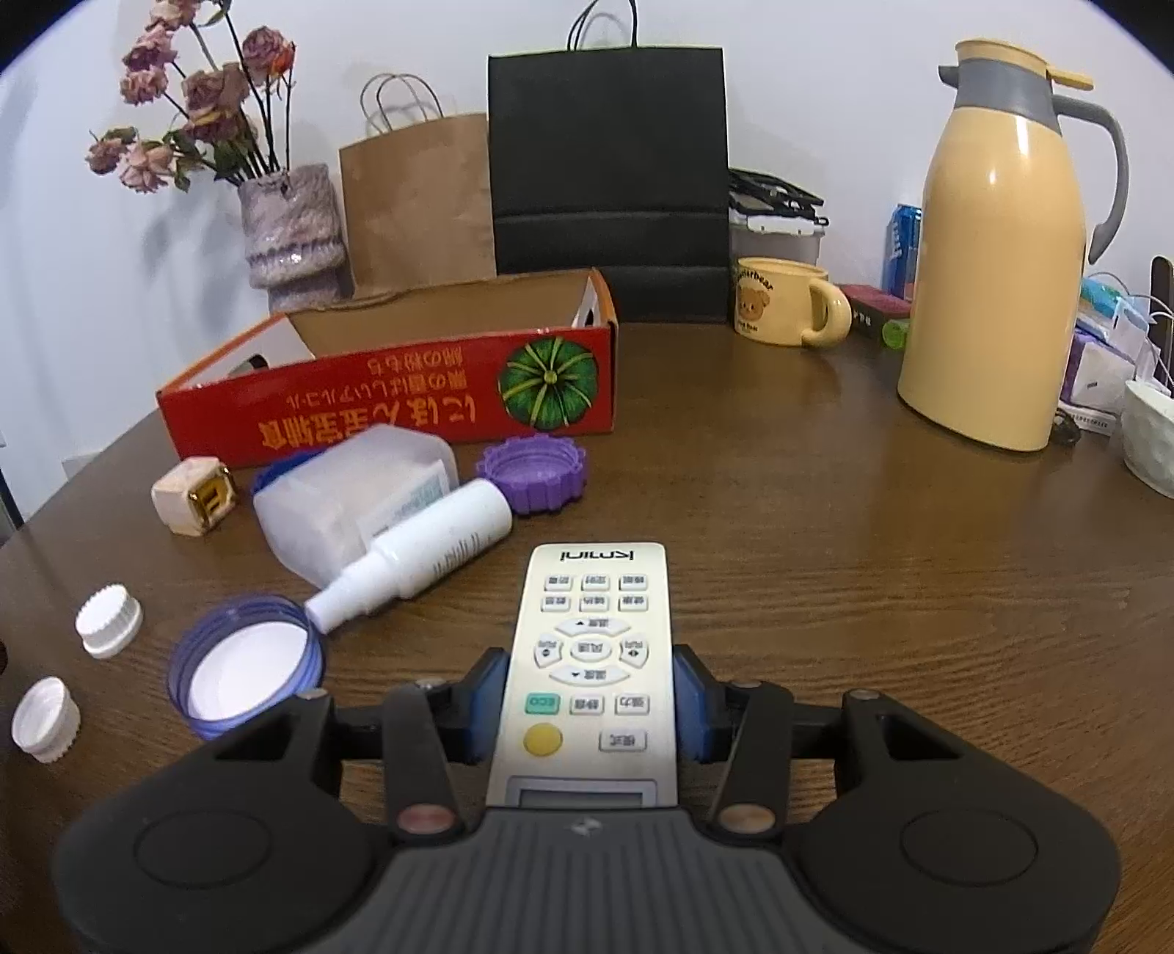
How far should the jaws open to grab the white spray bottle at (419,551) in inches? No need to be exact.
1 in
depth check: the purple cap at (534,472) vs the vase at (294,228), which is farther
the vase
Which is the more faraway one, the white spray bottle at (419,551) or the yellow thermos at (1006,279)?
the yellow thermos
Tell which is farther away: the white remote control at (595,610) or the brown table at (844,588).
the brown table
